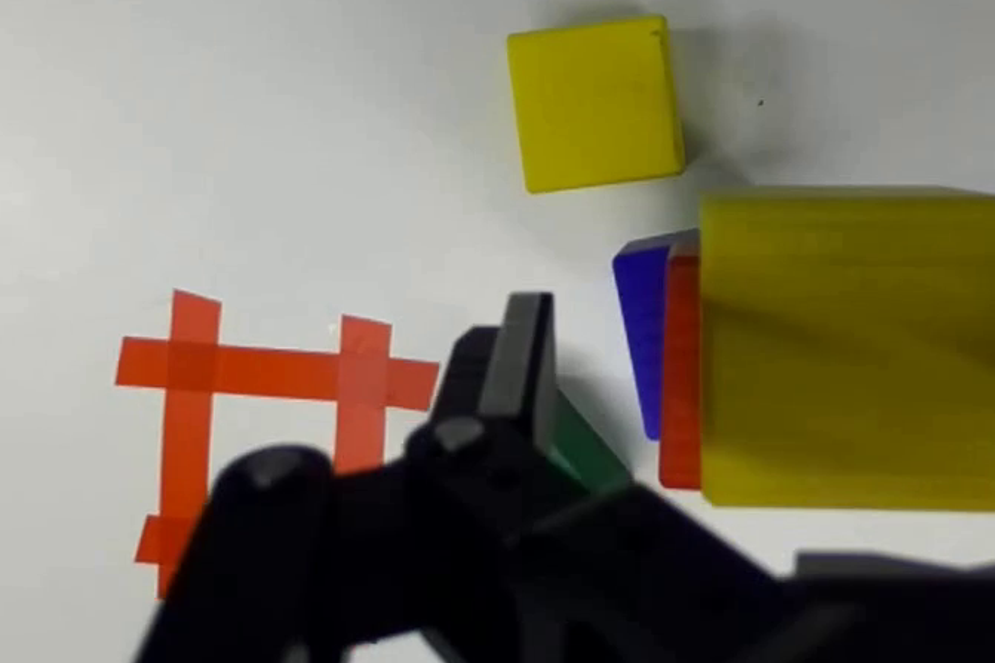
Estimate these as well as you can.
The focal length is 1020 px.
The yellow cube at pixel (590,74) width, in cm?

4.8 cm

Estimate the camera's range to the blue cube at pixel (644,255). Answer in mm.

259 mm

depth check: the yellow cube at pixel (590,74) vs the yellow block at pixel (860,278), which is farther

the yellow cube

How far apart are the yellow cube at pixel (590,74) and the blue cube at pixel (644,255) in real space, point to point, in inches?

2.9 in

